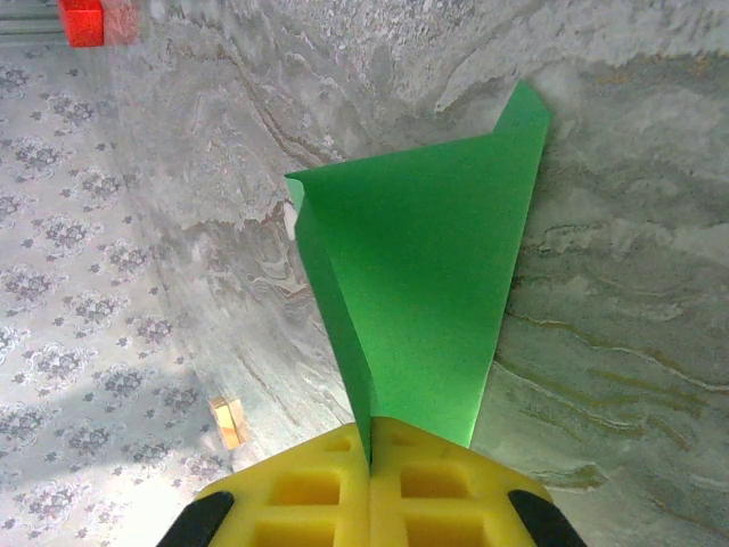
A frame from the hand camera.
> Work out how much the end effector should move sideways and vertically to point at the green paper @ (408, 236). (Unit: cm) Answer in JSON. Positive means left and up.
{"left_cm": -0.8, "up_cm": 3.7}
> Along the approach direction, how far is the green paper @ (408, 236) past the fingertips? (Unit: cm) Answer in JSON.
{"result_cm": 2.4}
